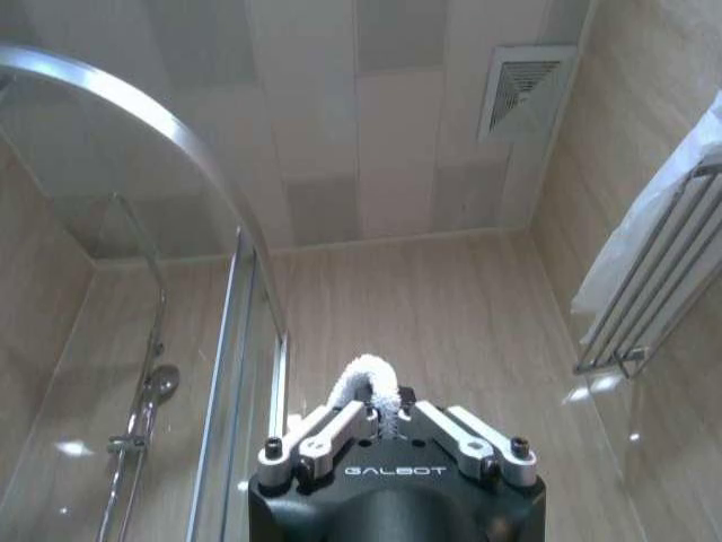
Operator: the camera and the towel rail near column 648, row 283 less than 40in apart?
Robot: yes
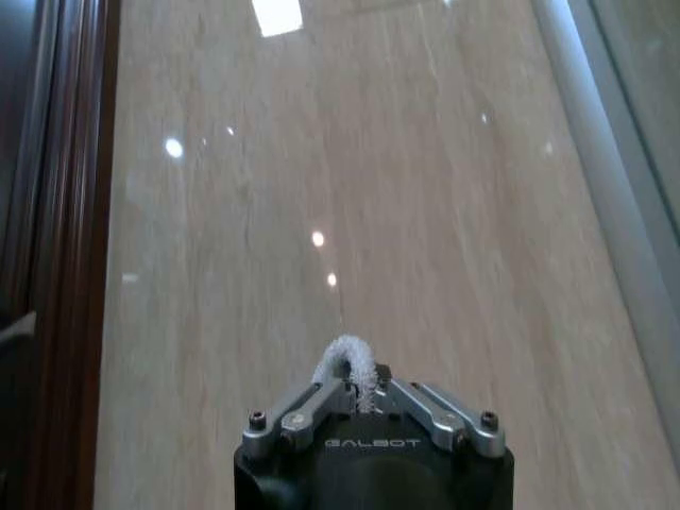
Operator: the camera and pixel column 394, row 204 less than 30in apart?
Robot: yes
